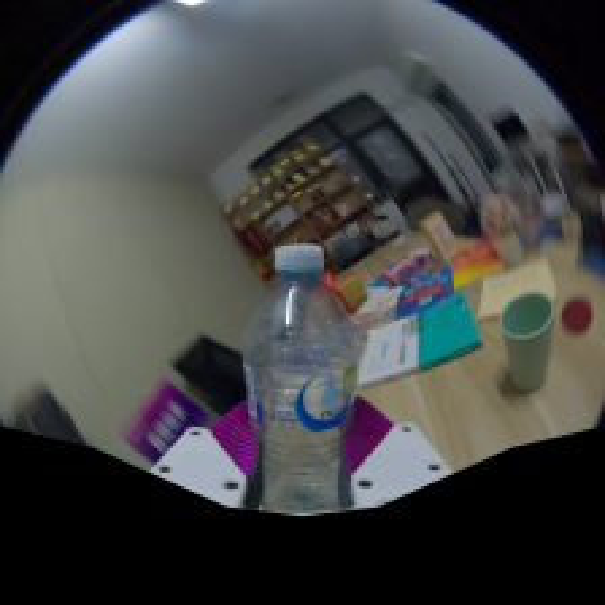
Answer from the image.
How far away does the surface at [222, 298] sit from the point where this was shot? 252 cm
How far away does the surface at [401, 163] sit from the point where this was shot? 291 cm
How far away does the surface at [293, 233] sit from the point where this was shot? 335 cm
How far away does the surface at [471, 352] sit from the point where this was shot? 33 cm
